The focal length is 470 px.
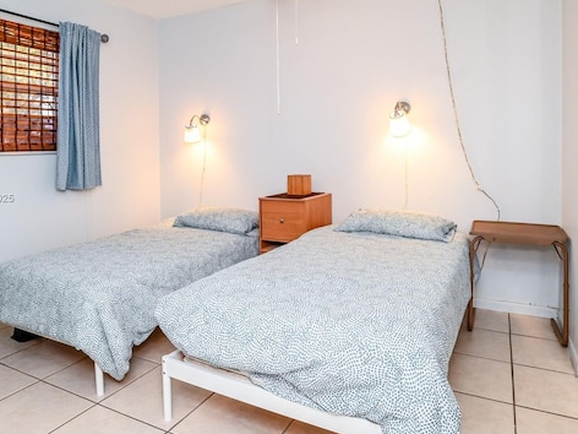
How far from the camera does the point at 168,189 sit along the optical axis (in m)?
4.42

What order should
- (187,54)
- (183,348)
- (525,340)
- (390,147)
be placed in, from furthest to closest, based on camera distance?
(187,54) → (390,147) → (525,340) → (183,348)

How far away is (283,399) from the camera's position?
1.71 meters

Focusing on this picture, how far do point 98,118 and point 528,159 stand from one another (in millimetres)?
3156

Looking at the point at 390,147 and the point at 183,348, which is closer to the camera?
the point at 183,348

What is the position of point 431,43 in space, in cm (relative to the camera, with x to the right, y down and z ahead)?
(99, -121, 331)

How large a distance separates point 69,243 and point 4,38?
5.05 ft

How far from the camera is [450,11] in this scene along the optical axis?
3.24 m

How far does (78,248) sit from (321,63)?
2.26m

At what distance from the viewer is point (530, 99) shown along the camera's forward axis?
10.2 feet

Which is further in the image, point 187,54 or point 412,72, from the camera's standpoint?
point 187,54

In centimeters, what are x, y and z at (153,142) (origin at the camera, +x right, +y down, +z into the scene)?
(-130, -71, 434)

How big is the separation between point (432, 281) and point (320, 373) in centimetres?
81

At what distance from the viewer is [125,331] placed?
85.7 inches

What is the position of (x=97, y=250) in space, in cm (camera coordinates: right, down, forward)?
(-118, 21, 279)

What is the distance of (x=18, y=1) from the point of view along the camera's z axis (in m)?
3.01

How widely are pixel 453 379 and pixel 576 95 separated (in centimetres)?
162

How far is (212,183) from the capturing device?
4.20 m

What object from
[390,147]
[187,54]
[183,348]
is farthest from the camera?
[187,54]

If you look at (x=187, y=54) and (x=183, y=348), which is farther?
(x=187, y=54)

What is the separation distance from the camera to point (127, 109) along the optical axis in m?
4.00

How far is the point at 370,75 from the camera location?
138 inches

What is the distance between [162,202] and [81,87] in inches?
55.6
